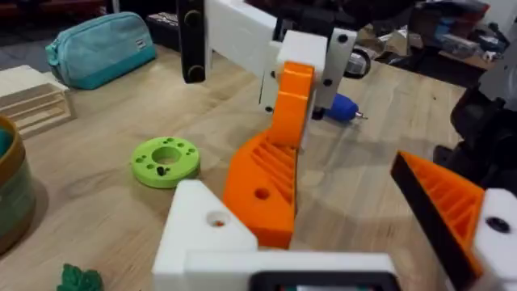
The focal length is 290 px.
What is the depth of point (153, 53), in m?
0.669
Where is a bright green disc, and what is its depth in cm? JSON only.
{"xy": [166, 160], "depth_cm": 40.9}
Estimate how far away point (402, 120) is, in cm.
60.5
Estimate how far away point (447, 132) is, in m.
0.590
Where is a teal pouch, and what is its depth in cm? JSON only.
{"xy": [101, 48], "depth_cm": 54.1}
